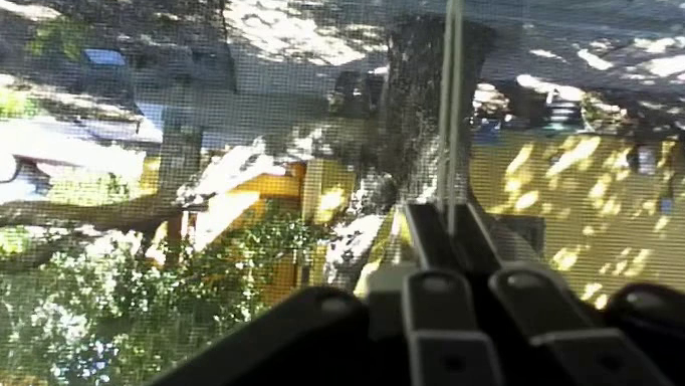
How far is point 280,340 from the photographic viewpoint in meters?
0.110

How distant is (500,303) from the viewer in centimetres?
12.5

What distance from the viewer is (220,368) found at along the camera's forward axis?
104 mm

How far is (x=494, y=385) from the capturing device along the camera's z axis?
9.6 centimetres

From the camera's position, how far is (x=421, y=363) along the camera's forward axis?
9.9 centimetres

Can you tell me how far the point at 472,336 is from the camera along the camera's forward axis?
0.107m

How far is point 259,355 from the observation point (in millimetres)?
107
